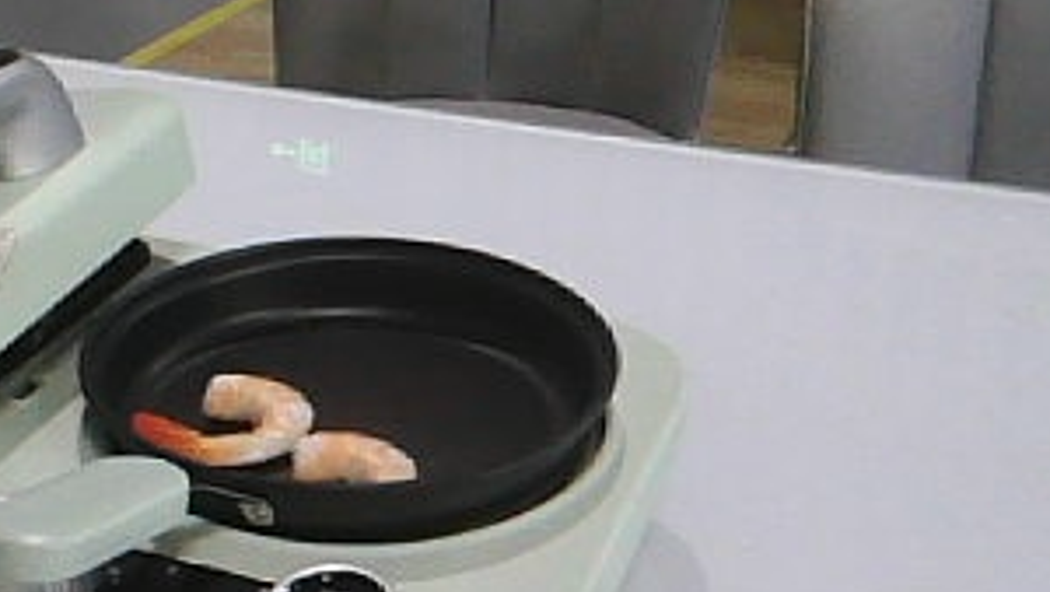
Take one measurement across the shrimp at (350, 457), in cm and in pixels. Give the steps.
Real span ≈ 3.4 cm
Endpoints: (292, 457), (411, 457)
Apparent span = 411 - 292 = 119 px
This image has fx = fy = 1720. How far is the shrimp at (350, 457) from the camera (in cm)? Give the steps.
Depth = focal length × real span / apparent span = 1720 × 3.4 / 119 = 49.1 cm
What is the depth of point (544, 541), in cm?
46.8
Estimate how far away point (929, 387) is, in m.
0.67
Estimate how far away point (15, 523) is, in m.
0.40
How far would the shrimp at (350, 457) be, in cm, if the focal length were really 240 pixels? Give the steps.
Depth = focal length × real span / apparent span = 240 × 3.4 / 119 = 6.9 cm
